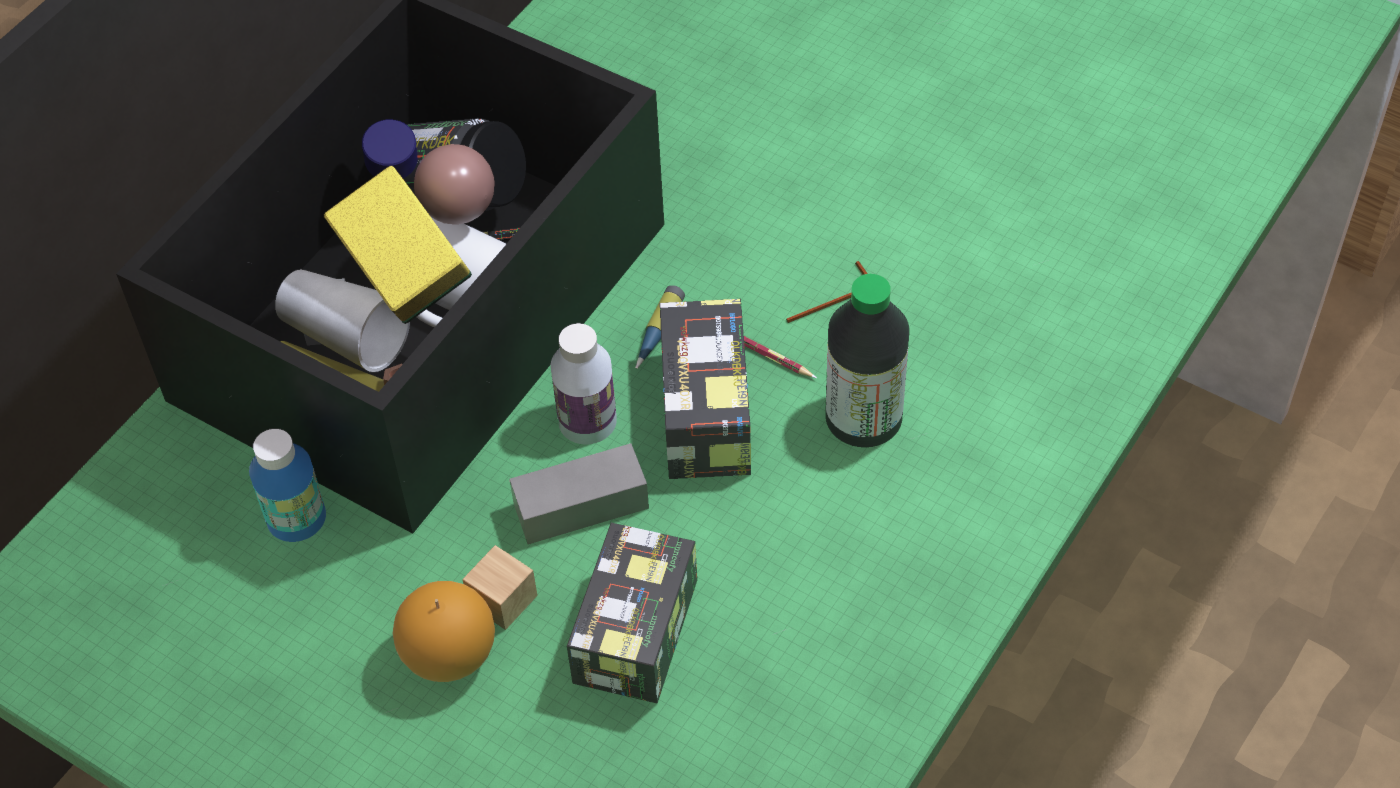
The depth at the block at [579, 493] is one hundred seventy-two centimetres.
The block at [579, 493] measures five centimetres across.
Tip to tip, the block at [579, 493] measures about ten centimetres.
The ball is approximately six centimetres in width.
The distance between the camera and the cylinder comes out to one hundred eighty-four centimetres.
